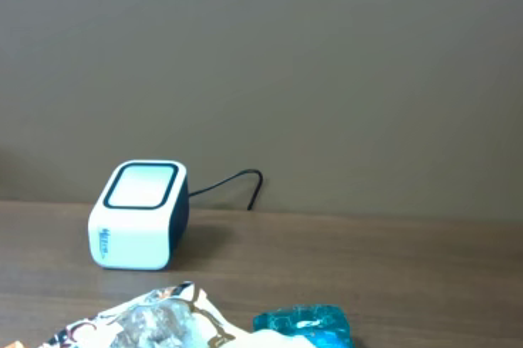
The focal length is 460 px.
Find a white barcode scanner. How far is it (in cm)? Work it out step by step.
Location: (139, 215)
Opposite edges: (90, 215), (188, 215)
Size in pixels = 188 - 90 = 98 px
True size ≈ 10.5 cm
Depth = focal length · true size / size in pixels = 460 · 10.5 / 98 = 49.3 cm
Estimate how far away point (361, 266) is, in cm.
50.4
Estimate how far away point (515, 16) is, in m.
0.498
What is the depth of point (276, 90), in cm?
56.6
